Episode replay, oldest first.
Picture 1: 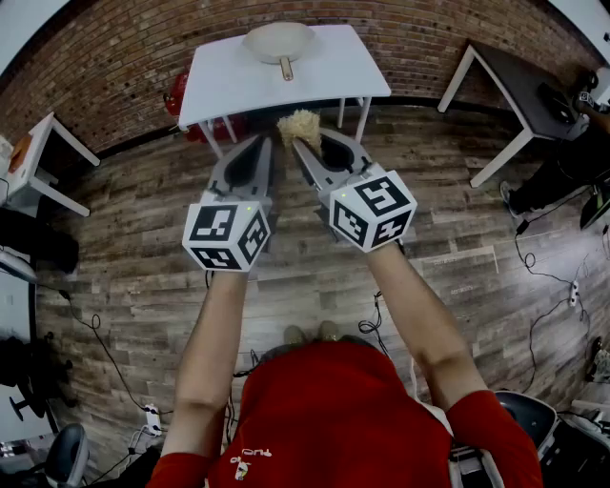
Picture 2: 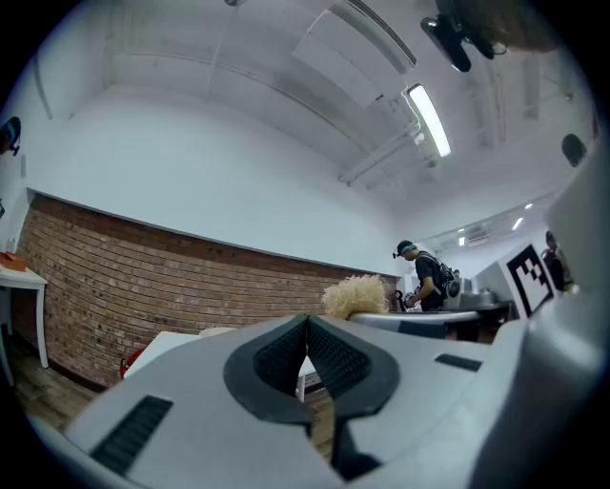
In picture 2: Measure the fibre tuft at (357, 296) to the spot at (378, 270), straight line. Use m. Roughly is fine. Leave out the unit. 2.4
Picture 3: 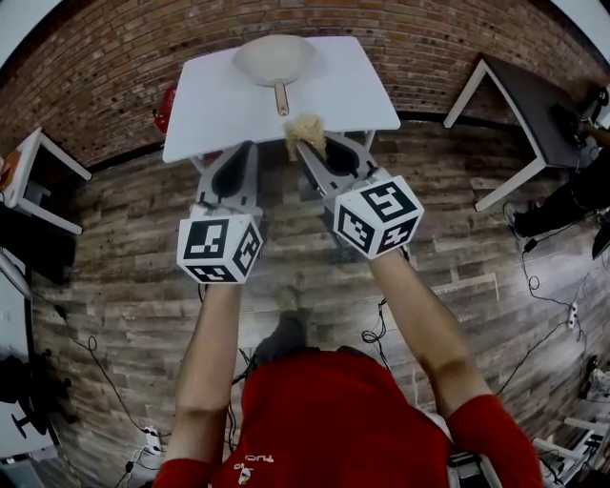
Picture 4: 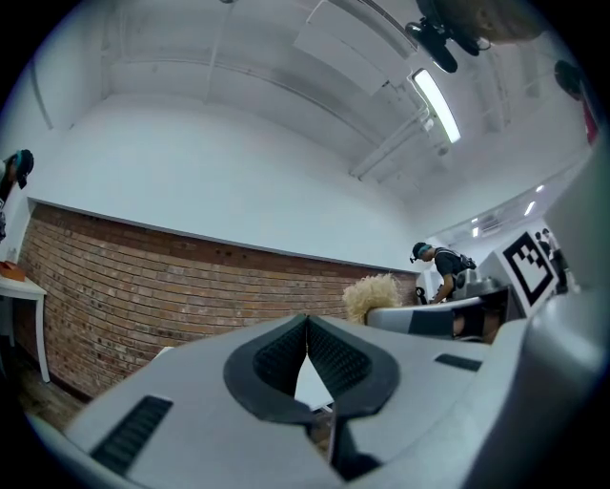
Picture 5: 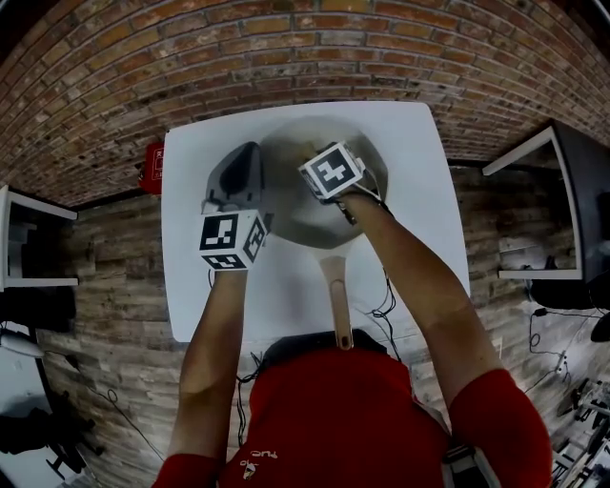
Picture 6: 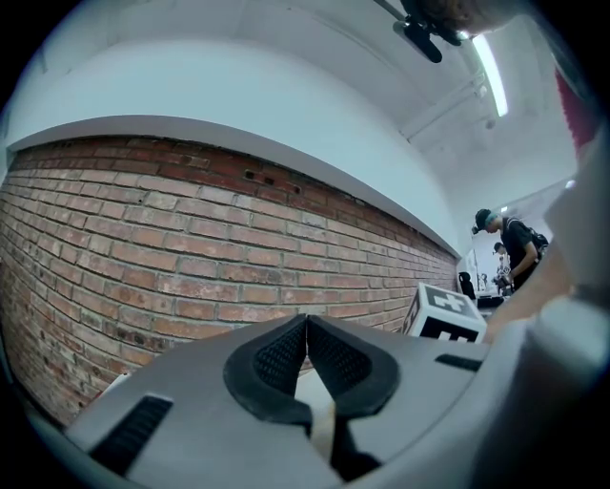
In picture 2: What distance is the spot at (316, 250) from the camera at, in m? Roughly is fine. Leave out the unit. 1.5
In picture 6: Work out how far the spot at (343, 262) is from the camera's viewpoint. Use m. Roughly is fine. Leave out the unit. 0.6
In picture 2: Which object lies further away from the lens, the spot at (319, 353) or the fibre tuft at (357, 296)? fibre tuft at (357, 296)
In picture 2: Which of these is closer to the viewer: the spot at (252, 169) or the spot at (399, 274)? spot at (252, 169)
